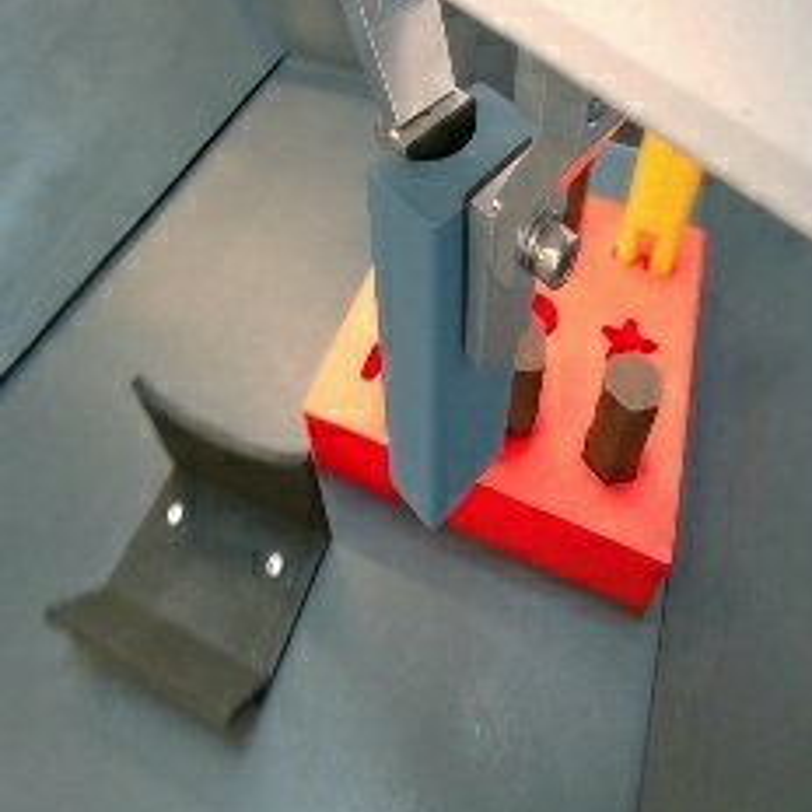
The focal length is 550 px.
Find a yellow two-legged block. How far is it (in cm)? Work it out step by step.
Location: (656, 194)
Edges: (627, 197), (688, 212)
Span in pixels = sqrt((688 - 627)^2 + (212 - 197)^2) = 63 px
True span ≈ 4.1 cm
Distance from the camera = focal length * true span / span in pixels = 550 * 4.1 / 63 = 35.8 cm
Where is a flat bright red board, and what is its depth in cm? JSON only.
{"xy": [526, 523], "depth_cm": 32.5}
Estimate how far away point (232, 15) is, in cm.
61.1
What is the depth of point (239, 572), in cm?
34.1
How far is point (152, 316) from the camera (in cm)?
45.5
